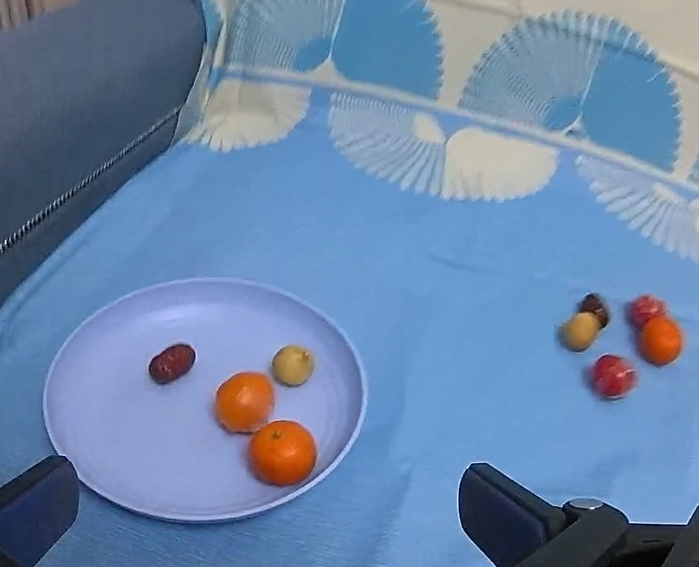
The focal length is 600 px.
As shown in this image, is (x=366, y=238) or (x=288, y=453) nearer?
(x=288, y=453)

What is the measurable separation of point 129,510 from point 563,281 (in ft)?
1.311

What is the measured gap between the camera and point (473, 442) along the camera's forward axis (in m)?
0.373

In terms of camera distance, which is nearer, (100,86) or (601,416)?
(601,416)

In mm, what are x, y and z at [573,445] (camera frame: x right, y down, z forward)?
(152, 105, 376)

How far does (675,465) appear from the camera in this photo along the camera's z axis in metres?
0.362

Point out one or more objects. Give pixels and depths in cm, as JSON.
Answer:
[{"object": "loose fruits", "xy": [660, 341], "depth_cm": 43.7}]

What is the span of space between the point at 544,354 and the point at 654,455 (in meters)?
0.117

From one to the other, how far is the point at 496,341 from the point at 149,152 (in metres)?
0.419

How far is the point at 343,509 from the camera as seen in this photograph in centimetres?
32.2

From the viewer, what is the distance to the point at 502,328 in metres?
0.467

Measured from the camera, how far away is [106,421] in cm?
35.1

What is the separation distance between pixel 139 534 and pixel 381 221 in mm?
368

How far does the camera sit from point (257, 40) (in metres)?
0.703

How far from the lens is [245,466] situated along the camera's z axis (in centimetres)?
33.7

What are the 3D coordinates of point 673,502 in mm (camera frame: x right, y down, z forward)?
(215, 136, 336)

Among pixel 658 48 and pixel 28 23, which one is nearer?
pixel 28 23

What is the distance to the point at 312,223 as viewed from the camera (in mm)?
562
